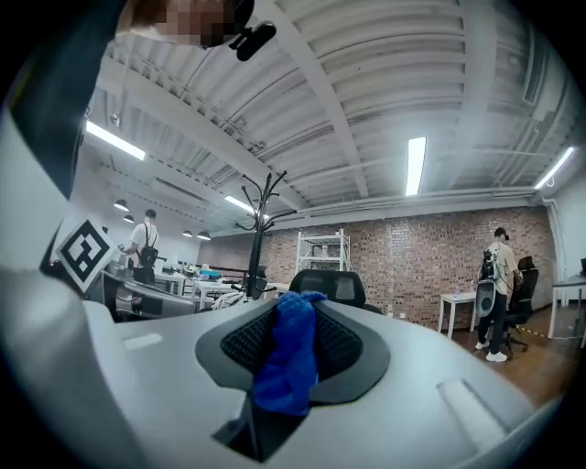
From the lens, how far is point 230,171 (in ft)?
8.574

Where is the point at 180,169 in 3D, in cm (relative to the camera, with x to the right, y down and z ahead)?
(-259.2, -142.2, 245.8)

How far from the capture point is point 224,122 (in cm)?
153.3

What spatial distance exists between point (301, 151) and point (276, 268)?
10.021 feet

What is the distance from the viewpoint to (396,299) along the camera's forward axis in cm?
209.7

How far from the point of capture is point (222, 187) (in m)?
3.191

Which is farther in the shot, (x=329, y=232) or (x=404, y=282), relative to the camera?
(x=329, y=232)

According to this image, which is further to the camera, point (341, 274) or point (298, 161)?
point (298, 161)

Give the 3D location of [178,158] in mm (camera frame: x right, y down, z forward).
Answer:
(-2384, -1501, 2124)

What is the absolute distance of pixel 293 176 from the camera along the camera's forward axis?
8.797 ft

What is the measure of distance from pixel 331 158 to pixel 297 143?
627 mm

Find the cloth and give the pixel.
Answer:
(290, 354)

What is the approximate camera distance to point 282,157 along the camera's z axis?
86.39 inches

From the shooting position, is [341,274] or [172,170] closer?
[341,274]

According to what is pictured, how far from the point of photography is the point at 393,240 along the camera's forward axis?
245.2 centimetres

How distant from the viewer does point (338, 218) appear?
3.248 metres

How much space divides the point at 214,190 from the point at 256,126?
2.344 meters

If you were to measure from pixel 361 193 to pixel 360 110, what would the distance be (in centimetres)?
152.0
